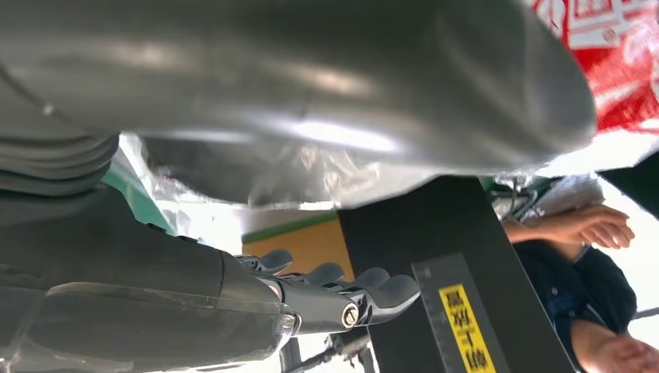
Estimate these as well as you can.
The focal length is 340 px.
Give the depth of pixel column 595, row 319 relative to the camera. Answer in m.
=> Approximately 0.826 meters.
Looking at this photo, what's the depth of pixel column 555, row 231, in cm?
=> Pixel column 555, row 231 sits about 69.0 centimeters away.
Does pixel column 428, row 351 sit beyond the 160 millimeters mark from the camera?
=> yes
